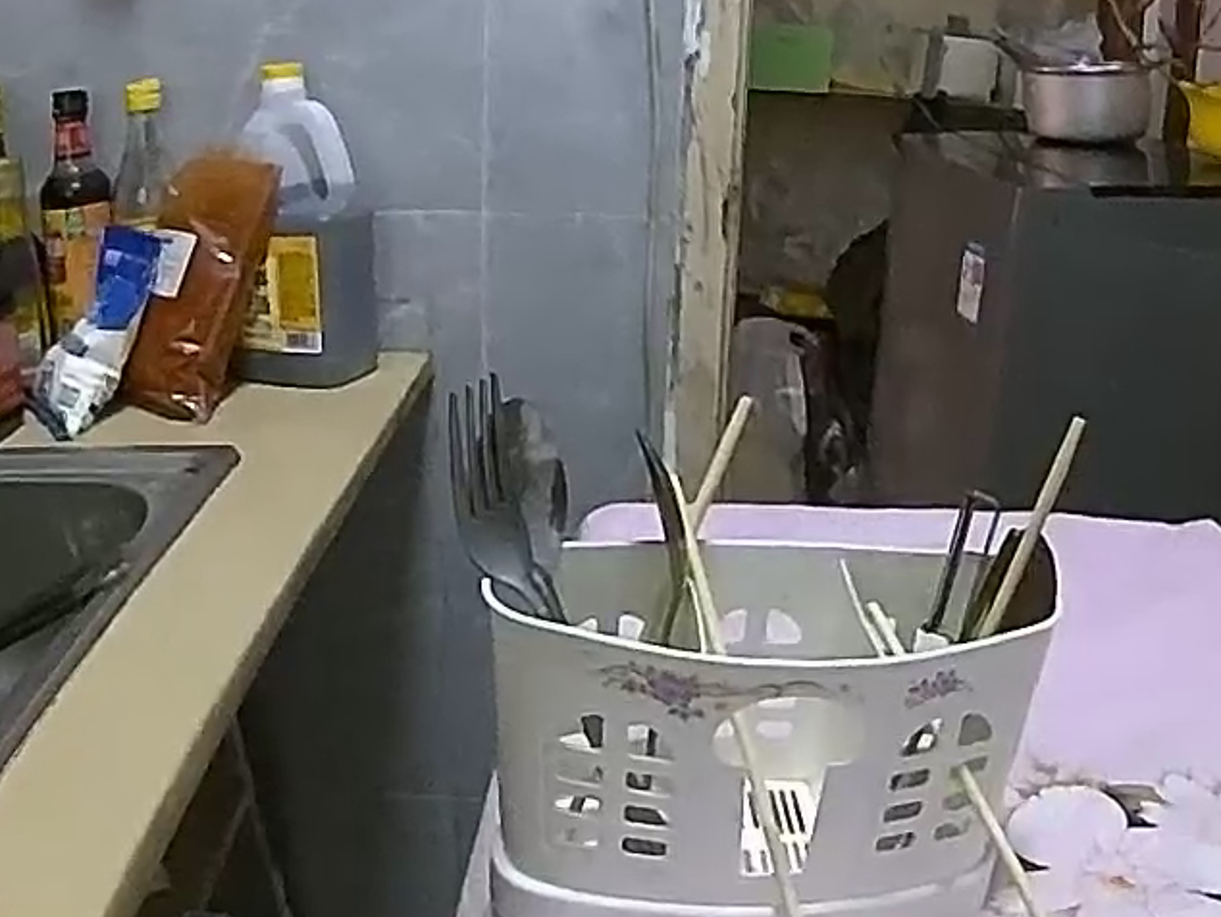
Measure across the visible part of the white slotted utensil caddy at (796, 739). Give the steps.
True span: about 17.4 cm
Edge pixels: (499, 748), (1019, 734)
Span in pixels = sqrt((1019 - 499)^2 + (748 - 734)^2) = 520 px
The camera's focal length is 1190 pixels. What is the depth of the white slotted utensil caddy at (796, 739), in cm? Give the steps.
Distance from the camera = focal length * true span / span in pixels = 1190 * 17.4 / 520 = 39.8 cm
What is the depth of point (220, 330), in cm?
81.0
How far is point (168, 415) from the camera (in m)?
0.818
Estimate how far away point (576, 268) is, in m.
0.951
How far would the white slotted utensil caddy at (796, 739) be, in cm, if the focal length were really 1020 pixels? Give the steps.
Distance from the camera = focal length * true span / span in pixels = 1020 * 17.4 / 520 = 34.1 cm
